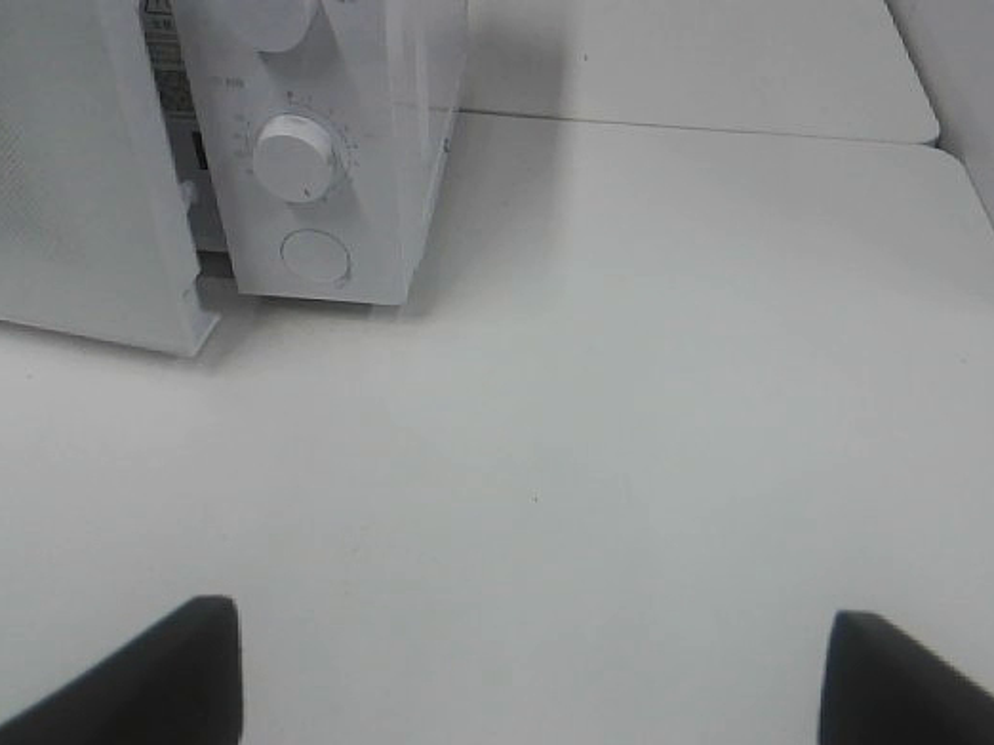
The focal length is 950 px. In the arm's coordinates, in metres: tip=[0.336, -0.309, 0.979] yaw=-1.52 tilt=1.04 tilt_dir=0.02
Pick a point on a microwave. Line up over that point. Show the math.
Microwave: pixel (343, 117)
Where the gripper would land: below the picture
Offset right in the picture ≈ -0.078 m
Offset up in the picture ≈ 0.333 m
Picture right, in the arm's axes = (cos(yaw), sin(yaw)) = (cos(-1.52), sin(-1.52)) = (0.051, -0.999)
Picture up, in the arm's axes = (-sin(yaw), cos(yaw)) = (0.999, 0.051)
Move = offset right × picture right + offset up × picture up = -0.078 × (0.051, -0.999) + 0.333 × (0.999, 0.051) = (0.329, 0.095) m
Goal = tip + move = (0.336, -0.309) + (0.329, 0.095) = (0.665, -0.214) m
Length of the move = √(0.329² + 0.095²) = 0.342 m
Already lined up (within 0.02 m)? 0.342 ≥ 0.02, so no
